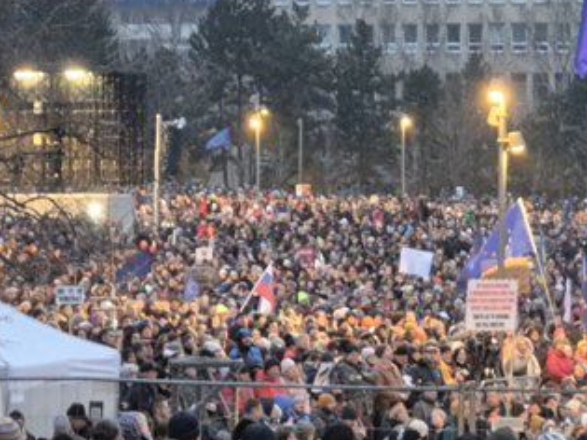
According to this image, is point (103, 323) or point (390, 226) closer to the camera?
point (103, 323)

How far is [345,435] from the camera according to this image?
1211 centimetres

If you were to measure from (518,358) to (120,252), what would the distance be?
15753 mm

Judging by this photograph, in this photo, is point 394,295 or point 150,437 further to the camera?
point 394,295

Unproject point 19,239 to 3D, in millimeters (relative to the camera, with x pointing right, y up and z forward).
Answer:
(-3931, -282, 36691)

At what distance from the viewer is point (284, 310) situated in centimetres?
4156

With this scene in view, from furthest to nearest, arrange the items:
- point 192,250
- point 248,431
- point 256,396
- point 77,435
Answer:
point 192,250 → point 256,396 → point 77,435 → point 248,431

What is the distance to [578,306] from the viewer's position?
45.8m

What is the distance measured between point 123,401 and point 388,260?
39264 mm

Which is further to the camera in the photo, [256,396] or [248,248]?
[248,248]

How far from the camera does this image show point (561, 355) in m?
32.0

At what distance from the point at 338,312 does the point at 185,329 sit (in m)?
6.37

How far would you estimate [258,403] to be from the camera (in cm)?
1782

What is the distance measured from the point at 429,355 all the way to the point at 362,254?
29386 millimetres

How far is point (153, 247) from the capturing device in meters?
53.4

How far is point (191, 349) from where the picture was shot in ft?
99.7

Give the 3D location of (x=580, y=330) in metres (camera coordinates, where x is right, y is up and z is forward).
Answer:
(4.59, -1.78, 40.55)

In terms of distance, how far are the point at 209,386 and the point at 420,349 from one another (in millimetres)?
13071

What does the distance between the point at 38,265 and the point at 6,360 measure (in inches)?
293

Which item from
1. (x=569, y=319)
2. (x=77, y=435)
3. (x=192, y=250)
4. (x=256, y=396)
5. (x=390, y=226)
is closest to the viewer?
(x=77, y=435)

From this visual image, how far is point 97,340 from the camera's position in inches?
1251

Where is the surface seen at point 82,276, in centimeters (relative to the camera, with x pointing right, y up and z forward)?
(-377, -102, 4568)

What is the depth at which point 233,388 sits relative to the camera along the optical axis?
705 inches
